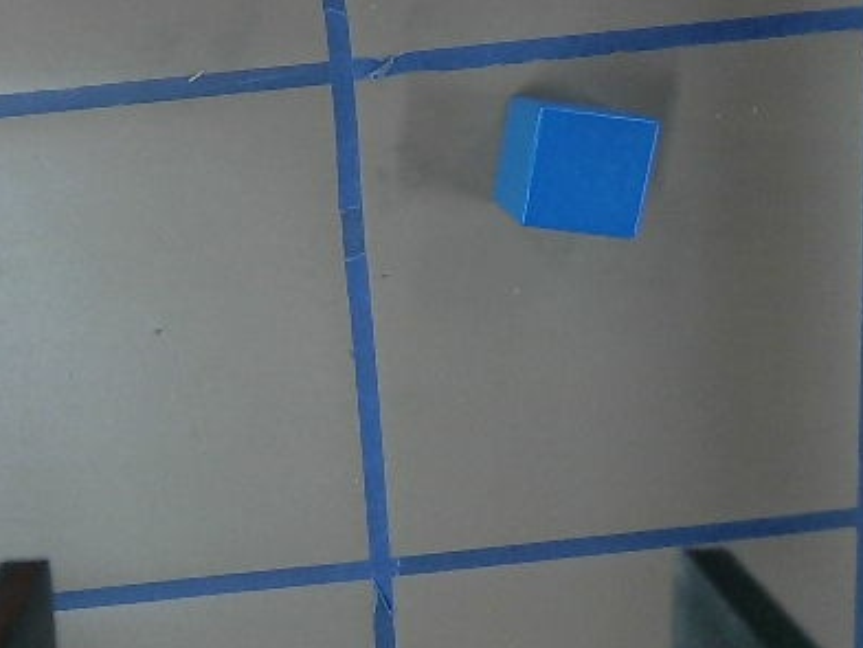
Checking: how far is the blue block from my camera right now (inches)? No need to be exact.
Approximately 16 inches

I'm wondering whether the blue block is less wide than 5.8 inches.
Yes

